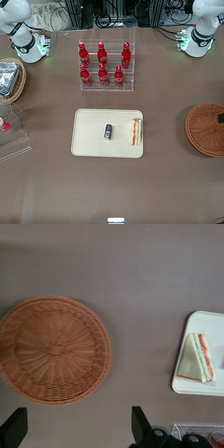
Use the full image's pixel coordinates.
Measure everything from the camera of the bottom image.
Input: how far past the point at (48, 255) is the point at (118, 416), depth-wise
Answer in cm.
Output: Around 14.3 cm deeper.
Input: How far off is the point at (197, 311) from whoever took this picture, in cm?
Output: Maybe 53.8 cm.
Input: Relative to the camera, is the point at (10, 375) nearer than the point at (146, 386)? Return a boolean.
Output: true
